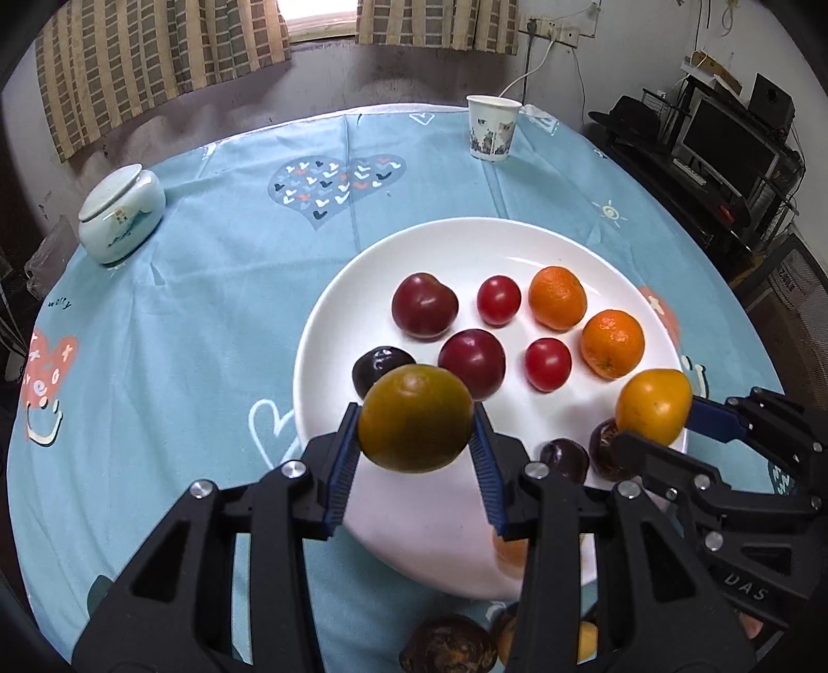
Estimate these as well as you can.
Trimming the picture strip by strip from its top, does the paper cup at (492, 117) survive longer than the greenish-yellow round fruit at (418, 412)?
=> No
Moving at the same steady speed straight from the camera, which could the gripper reach first, the greenish-yellow round fruit at (418, 412) or the paper cup at (492, 117)?
=> The greenish-yellow round fruit
